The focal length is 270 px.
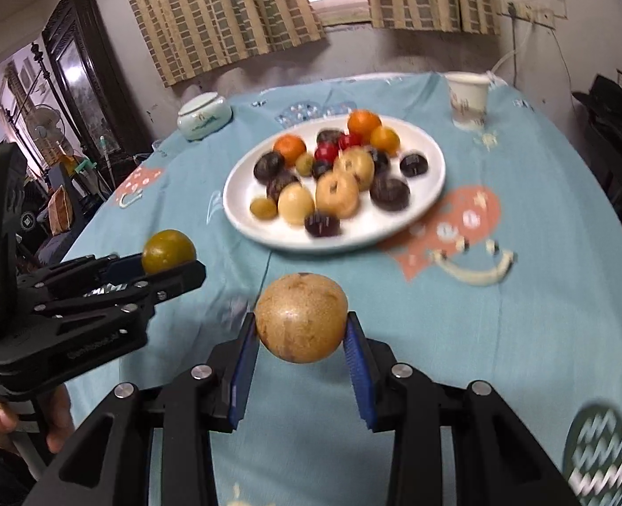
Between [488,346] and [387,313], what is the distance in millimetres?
83

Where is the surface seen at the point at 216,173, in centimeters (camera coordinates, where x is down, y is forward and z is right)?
(-13.0, 41.2, -15.5)

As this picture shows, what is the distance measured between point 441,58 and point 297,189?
40.05 inches

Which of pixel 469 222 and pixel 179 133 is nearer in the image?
pixel 469 222

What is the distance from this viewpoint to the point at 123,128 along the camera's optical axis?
4.030 ft

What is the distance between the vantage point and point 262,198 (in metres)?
0.28

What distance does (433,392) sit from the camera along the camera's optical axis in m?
0.07

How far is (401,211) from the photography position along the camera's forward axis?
9.99 inches

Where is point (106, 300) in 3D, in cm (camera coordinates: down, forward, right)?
(2.2, 9.8, -9.4)

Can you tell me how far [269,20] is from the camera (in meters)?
0.75

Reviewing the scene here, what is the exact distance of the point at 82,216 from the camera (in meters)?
1.57

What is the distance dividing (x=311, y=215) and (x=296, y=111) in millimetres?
371

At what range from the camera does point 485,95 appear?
0.28 metres

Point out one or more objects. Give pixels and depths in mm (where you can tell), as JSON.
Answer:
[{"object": "tan speckled fruit", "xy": [301, 317], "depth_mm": 103}, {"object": "dark cabinet", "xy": [81, 77]}]

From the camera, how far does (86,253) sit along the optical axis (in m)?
0.38

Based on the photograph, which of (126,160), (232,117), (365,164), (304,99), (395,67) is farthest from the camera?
(126,160)

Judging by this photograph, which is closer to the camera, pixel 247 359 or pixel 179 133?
pixel 247 359

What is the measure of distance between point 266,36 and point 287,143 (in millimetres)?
814
